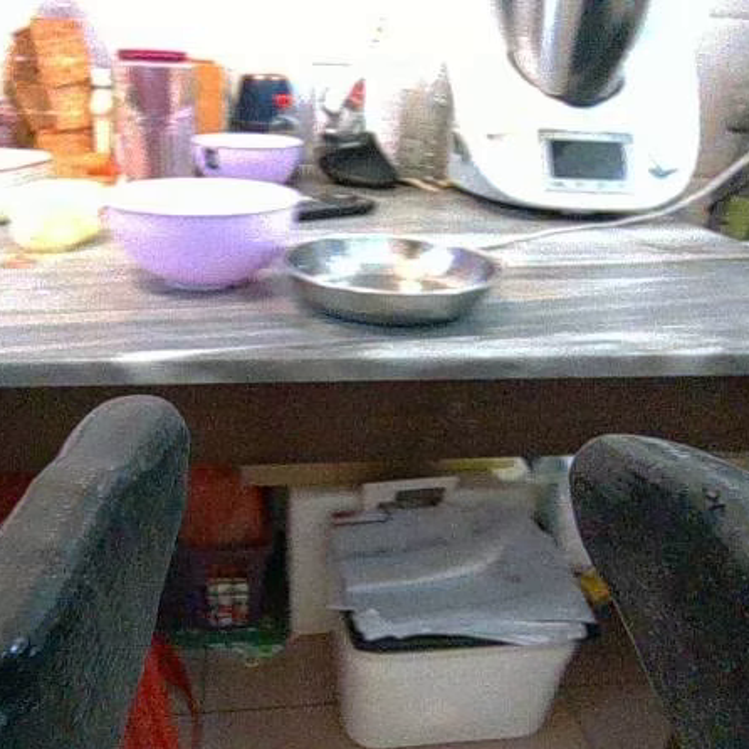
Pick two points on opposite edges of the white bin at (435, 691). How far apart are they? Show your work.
True span: about 30.2 cm
Edges: (339, 684), (552, 701)
Span in pixels = sqrt((552 - 339)^2 + (701 - 684)^2) = 214 px
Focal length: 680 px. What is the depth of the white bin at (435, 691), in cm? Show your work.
Depth = focal length * true span / span in pixels = 680 * 30.2 / 214 = 96.0 cm
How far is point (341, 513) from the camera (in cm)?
101.1
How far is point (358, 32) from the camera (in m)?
0.959
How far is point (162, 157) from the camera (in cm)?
66.6
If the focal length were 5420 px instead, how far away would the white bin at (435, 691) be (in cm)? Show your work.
Depth = focal length * true span / span in pixels = 5420 * 30.2 / 214 = 764.9 cm
